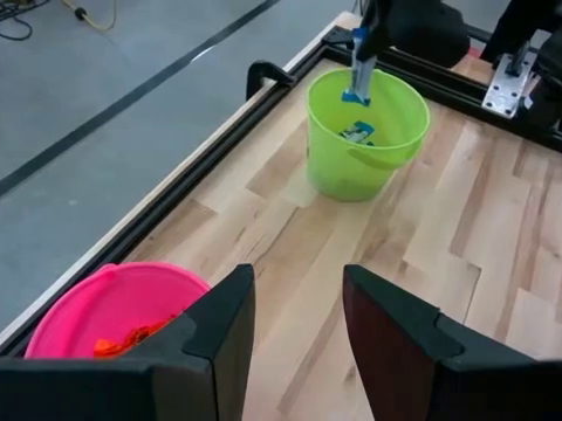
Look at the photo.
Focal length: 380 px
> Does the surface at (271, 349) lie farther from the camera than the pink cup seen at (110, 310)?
yes
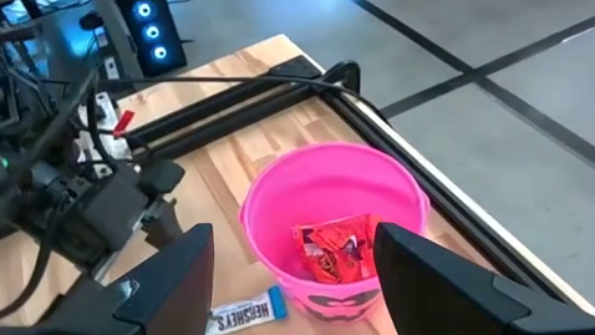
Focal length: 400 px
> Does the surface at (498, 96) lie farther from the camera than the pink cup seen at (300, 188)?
yes
